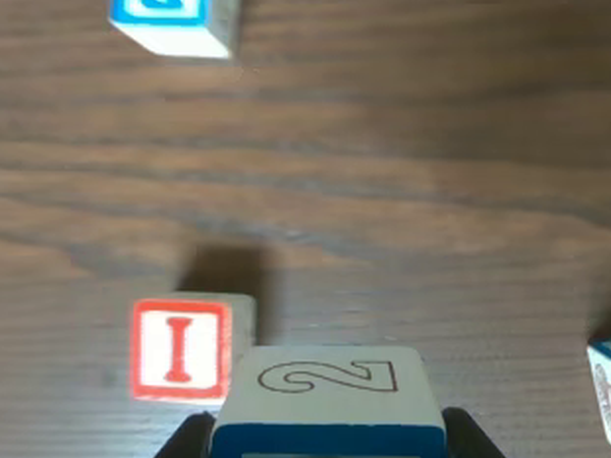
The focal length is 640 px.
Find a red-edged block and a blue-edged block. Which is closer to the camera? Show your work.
Red-edged block: at (189, 327), depth ~ 18.9 cm
Blue-edged block: at (333, 407), depth ~ 8.3 cm
Comparison: 8.3 < 18.9
Closer to the camera: blue-edged block
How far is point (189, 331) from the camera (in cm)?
18.9
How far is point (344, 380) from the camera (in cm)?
9.2
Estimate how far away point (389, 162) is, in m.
0.211
